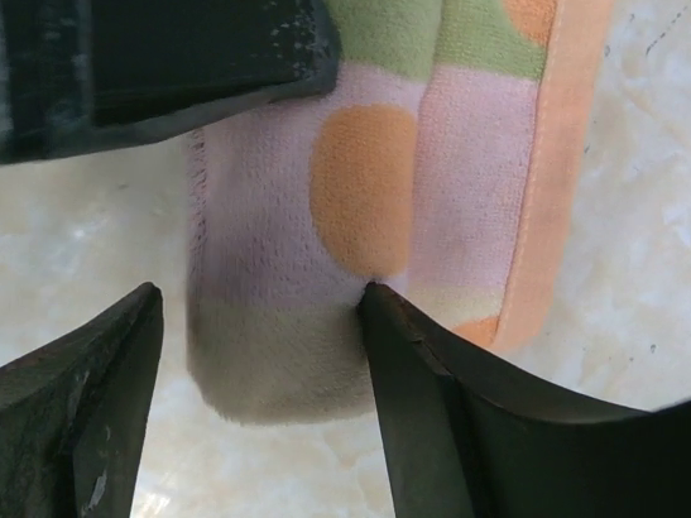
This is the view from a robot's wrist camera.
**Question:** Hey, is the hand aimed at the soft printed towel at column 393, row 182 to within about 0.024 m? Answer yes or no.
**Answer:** No.

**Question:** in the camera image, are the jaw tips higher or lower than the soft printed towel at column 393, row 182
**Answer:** Lower.

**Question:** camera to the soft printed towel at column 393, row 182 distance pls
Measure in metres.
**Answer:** 0.140 m.

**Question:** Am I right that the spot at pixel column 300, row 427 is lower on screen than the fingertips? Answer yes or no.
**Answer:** Yes.

